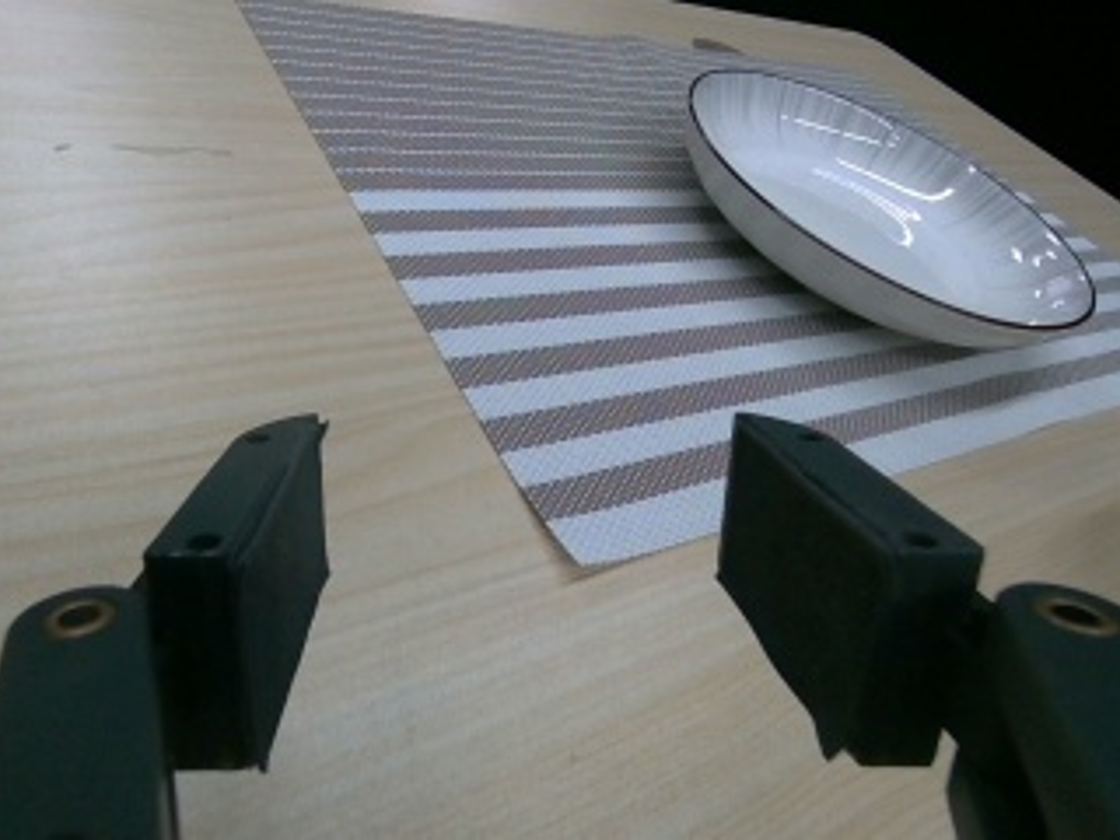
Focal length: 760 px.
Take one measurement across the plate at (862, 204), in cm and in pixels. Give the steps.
Physical size ≈ 16.5 cm
Edge pixels: (688, 122), (1085, 321)
Size in the image = √((1085 - 688)² + (321 - 122)²) = 444 px
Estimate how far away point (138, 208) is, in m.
0.217
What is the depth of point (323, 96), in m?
0.293
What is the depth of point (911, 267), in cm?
34.3
